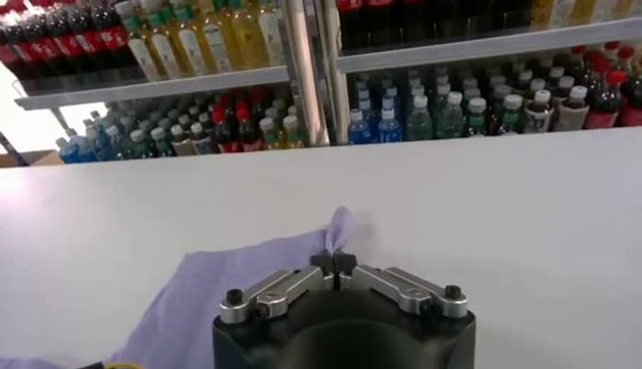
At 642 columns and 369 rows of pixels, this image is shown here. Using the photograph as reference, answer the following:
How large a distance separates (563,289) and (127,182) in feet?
1.265

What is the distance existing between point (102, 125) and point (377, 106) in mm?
902

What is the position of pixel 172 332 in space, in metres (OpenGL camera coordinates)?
(-0.108, -0.101, -0.233)

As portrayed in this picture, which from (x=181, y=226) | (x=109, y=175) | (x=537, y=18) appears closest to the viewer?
(x=181, y=226)

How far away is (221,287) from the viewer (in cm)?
24.5

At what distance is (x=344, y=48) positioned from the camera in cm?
79.3

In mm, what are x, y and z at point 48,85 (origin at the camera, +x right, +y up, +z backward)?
(-818, 305, -977)

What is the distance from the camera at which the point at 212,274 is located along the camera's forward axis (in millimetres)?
255

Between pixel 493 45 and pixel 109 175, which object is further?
pixel 493 45

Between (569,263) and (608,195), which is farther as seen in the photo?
(608,195)

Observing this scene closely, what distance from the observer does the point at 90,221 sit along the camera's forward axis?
0.309 m

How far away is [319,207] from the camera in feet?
0.894

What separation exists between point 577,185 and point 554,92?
703 mm

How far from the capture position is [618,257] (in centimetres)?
19.5

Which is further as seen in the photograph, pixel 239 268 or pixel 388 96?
pixel 388 96

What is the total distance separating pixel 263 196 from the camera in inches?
11.62

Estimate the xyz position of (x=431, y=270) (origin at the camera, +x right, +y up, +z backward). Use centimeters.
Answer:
(6.7, -5.1, -20.9)

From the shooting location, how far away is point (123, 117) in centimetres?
109.9

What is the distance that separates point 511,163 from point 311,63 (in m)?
0.534

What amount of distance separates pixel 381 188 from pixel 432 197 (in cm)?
4.2

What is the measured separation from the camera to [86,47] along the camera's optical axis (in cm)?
87.7

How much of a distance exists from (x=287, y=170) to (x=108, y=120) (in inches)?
41.32

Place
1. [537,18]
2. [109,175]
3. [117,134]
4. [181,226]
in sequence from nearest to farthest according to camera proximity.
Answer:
[181,226]
[109,175]
[537,18]
[117,134]
